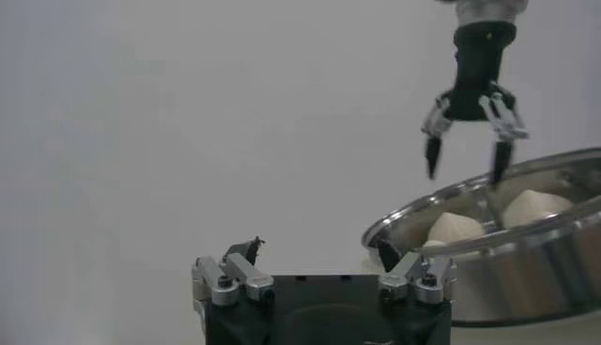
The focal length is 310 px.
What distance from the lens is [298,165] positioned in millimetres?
679

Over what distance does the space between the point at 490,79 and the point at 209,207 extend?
562 millimetres

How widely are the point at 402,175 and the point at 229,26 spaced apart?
50.2 centimetres

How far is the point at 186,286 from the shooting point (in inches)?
26.83

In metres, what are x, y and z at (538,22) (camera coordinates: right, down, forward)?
(0.520, -0.333, 0.671)

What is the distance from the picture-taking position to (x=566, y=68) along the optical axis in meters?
0.671

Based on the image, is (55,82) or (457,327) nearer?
(457,327)

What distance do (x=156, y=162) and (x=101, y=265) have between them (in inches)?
10.21

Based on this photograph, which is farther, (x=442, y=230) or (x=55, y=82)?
(x=55, y=82)

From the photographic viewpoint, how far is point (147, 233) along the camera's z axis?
67.7 cm

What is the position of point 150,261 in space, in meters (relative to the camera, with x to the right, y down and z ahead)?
(-0.335, 0.193, 0.679)

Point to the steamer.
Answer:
(526, 271)

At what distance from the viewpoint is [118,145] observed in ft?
2.206

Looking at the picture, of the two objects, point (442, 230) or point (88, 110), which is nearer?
point (442, 230)

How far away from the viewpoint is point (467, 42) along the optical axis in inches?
14.84

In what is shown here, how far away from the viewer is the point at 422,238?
45.6 centimetres

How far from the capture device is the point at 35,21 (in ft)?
2.192

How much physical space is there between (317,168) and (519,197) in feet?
1.230
